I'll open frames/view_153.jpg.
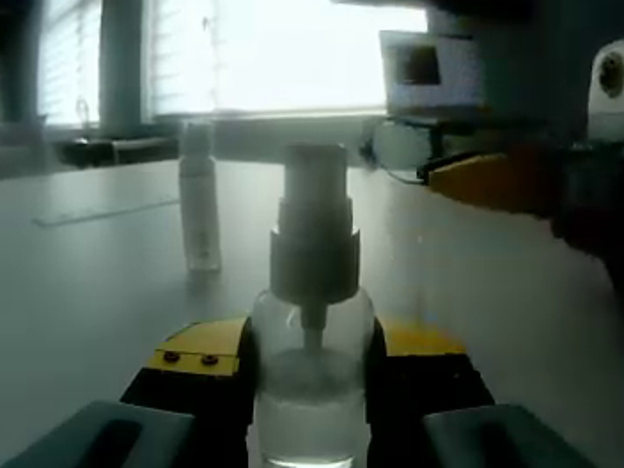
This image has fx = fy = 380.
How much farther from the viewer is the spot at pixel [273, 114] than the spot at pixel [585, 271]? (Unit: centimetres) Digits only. 134.8
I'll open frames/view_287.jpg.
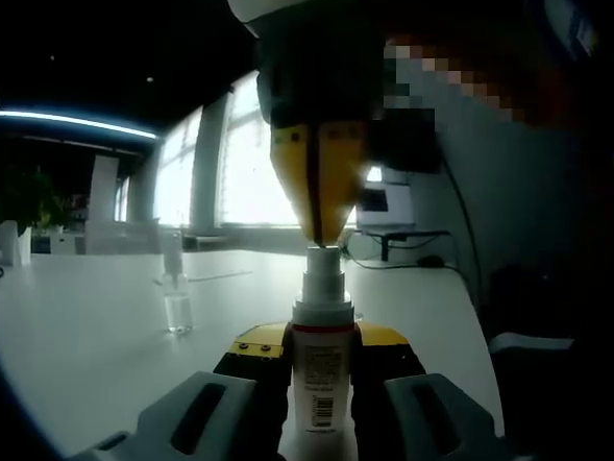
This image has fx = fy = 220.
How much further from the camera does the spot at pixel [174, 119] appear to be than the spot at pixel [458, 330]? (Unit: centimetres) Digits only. 269.4
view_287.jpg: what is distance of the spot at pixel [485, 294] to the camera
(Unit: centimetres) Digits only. 75.2
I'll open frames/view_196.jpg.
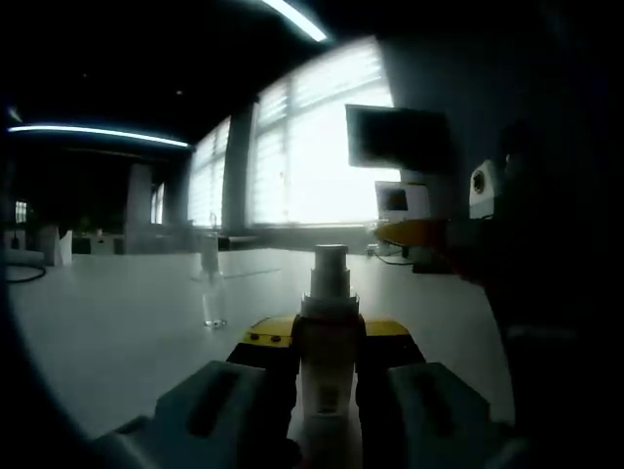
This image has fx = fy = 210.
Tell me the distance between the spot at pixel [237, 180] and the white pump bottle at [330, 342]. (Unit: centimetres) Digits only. 263.8
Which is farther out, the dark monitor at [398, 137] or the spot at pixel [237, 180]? spot at pixel [237, 180]
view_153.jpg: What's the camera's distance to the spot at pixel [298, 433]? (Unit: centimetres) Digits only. 9.9
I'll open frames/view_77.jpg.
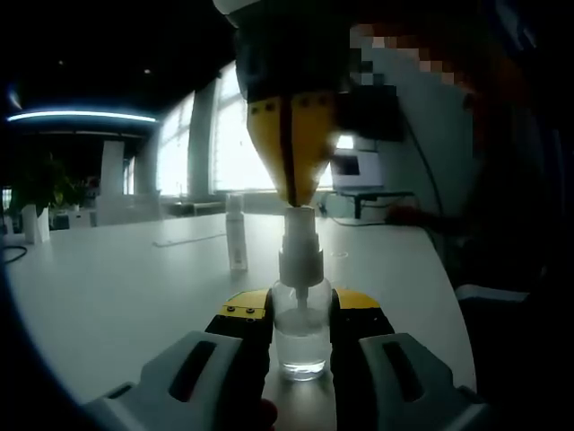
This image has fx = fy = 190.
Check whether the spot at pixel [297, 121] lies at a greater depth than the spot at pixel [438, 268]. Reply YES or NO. NO
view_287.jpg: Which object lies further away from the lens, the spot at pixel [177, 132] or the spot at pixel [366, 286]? spot at pixel [177, 132]
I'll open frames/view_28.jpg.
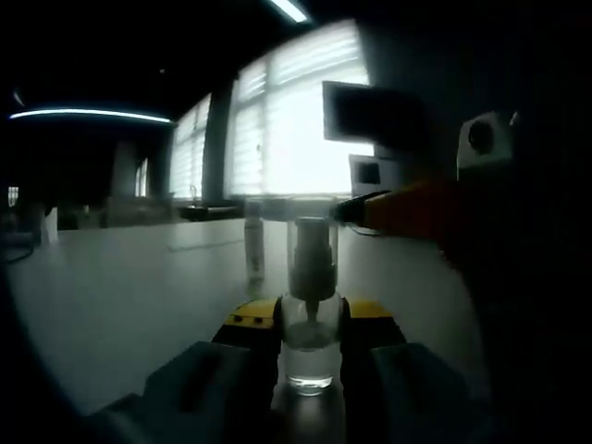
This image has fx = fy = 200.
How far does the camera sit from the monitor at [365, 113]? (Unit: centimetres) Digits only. 88.7
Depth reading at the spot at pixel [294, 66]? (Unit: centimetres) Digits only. 156.9
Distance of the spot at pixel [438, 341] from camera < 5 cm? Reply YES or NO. NO
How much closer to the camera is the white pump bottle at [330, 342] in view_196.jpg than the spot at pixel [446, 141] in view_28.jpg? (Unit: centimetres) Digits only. 67.2
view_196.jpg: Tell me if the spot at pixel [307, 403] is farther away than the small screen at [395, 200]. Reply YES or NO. NO
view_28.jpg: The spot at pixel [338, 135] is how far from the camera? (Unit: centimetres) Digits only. 91.4
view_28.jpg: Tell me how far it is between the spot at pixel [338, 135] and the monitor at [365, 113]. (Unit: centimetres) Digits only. 20.5
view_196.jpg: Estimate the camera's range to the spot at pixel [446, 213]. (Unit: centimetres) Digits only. 96.2
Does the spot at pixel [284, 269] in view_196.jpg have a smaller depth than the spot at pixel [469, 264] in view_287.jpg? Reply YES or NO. YES
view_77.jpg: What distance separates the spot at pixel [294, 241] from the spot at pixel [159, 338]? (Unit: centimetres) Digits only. 14.9
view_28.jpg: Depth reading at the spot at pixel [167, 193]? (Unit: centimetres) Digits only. 348.3
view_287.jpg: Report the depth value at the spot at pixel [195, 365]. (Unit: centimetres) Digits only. 15.6
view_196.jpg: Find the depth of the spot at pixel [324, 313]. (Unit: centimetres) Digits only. 9.1
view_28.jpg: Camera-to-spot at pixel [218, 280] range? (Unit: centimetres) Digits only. 27.5
